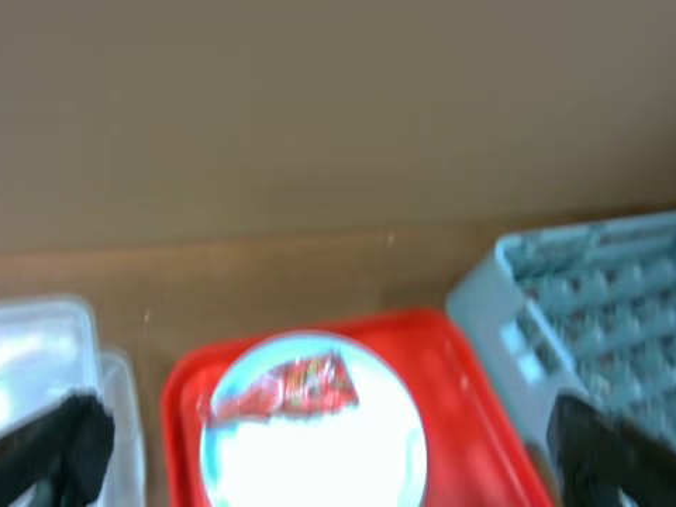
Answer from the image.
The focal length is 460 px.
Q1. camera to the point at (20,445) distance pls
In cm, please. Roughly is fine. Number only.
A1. 7

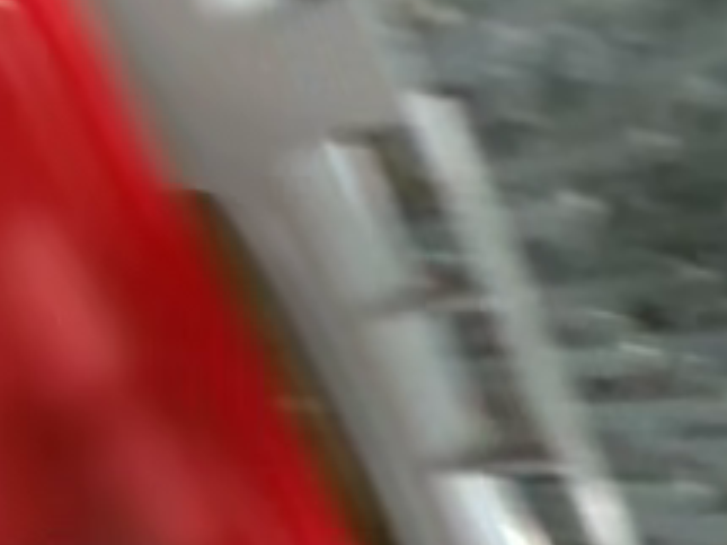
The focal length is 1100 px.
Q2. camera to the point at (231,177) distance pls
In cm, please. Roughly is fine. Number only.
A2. 31

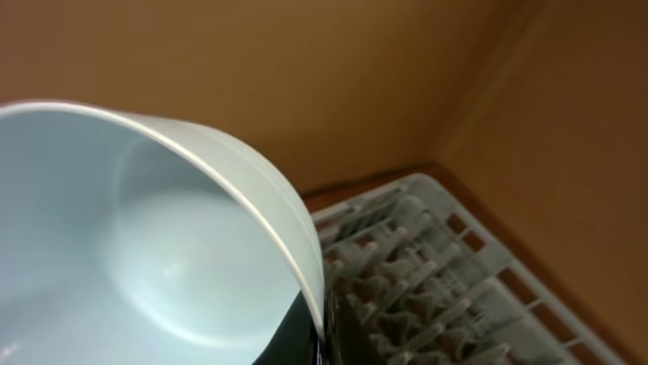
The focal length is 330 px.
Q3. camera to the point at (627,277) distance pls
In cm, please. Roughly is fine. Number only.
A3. 46

